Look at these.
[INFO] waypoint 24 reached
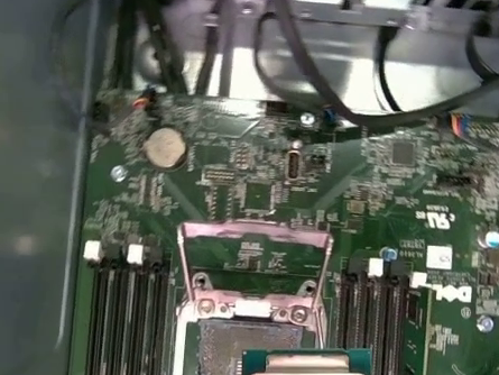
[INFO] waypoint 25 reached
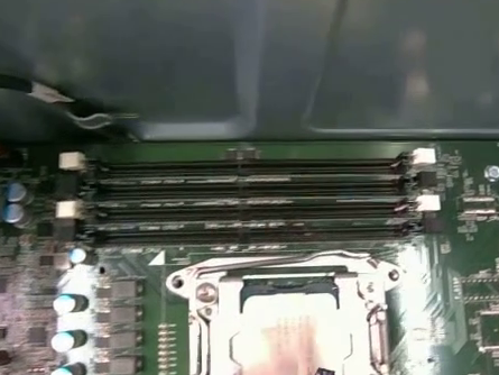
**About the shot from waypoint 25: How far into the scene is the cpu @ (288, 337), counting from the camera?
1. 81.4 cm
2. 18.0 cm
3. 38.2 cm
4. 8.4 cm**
2.

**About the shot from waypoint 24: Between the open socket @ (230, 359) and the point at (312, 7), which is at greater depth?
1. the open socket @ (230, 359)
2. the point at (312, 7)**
1.

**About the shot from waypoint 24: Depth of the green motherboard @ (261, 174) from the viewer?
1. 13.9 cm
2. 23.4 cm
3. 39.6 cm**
2.

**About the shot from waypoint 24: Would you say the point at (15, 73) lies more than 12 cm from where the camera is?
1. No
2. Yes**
2.

